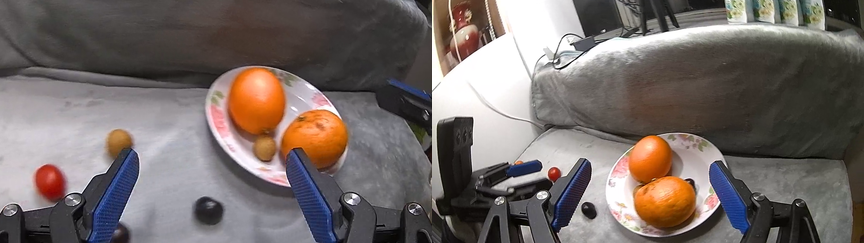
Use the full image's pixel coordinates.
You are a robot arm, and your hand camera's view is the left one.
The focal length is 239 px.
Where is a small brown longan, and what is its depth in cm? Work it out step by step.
Location: (264, 147)
Edge pixels: (252, 148), (276, 148)
Size in the image = 276 - 252 = 24 px
Physical size ≈ 2.5 cm
Distance from the camera = focal length · physical size / size in the image = 239 · 2.5 / 24 = 24.9 cm
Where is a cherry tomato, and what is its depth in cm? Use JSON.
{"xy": [50, 181], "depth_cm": 16.1}
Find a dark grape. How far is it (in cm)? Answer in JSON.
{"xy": [207, 210], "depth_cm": 18.2}
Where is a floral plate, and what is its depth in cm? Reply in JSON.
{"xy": [217, 102], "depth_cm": 27.2}
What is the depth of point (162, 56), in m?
0.280
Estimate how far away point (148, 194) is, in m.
0.199
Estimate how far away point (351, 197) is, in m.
0.070
